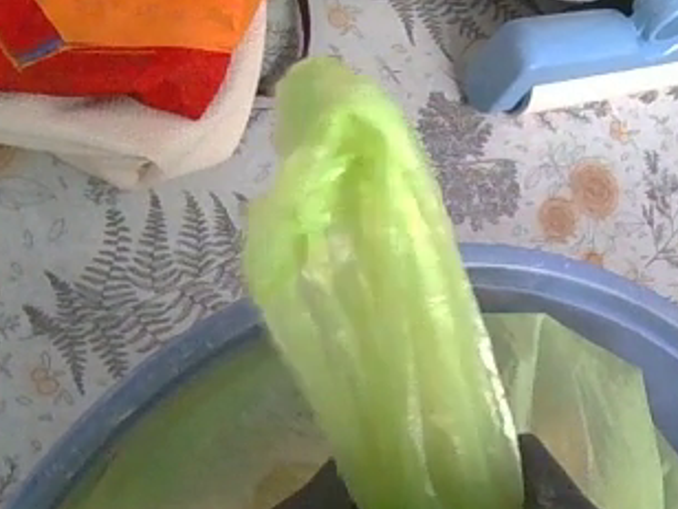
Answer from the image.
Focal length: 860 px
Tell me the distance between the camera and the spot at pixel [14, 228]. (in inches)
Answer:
Approximately 17.0 inches
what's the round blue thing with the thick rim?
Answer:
a plastic tub or basin
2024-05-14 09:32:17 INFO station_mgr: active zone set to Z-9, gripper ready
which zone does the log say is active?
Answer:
The log says the active zone is Z-9.
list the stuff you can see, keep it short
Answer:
green plastic bag, blue round tub, patterned cloth, red-orange item, white cloth, light blue plastic object
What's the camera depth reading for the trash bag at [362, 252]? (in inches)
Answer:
Approximately 4.2 inches
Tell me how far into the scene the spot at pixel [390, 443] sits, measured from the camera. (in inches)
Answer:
Approximately 4.3 inches
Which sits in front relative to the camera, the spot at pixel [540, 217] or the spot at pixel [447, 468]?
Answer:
The spot at pixel [447, 468]
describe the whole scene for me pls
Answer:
A crumpled, translucent light green plastic bag is held up in the middle of the view, above a round blue tub with more green plastic in it. The surface behind has a fern and flower print. A red and orange item on a whitish cloth sits at the top left, and a light blue plastic object is at the top right.
